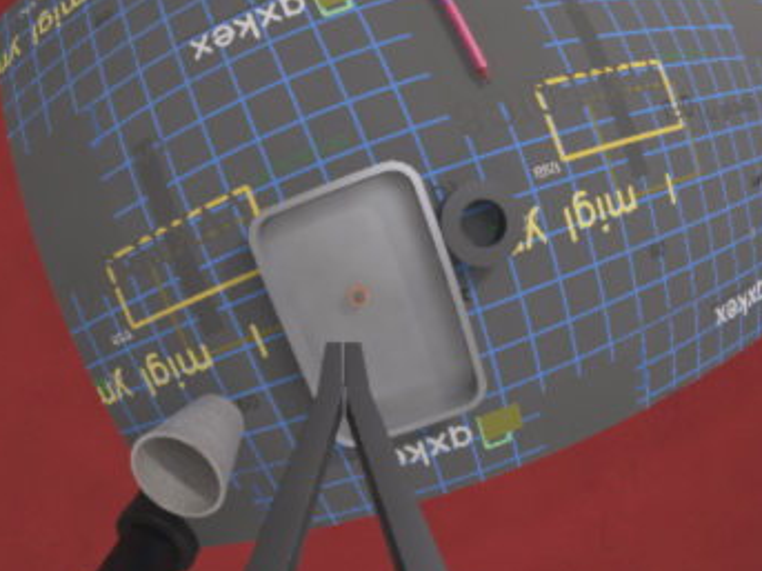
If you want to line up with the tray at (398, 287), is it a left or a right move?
right
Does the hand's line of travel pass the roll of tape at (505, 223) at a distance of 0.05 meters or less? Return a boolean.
false
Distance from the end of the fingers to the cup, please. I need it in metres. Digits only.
0.23
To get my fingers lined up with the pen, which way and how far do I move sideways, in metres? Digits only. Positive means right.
+0.08
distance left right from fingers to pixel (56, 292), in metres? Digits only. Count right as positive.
-0.25
